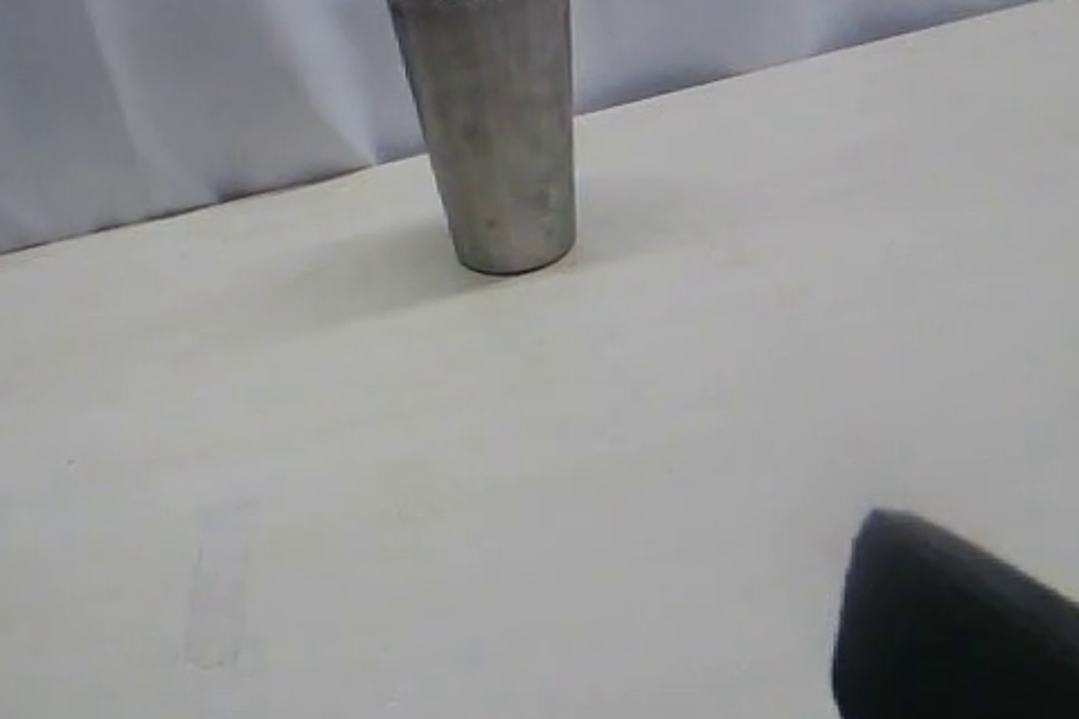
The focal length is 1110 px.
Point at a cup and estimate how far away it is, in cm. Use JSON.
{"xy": [485, 98], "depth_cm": 49.6}
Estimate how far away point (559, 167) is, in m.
0.53
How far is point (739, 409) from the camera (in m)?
0.43
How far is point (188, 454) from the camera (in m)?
0.48
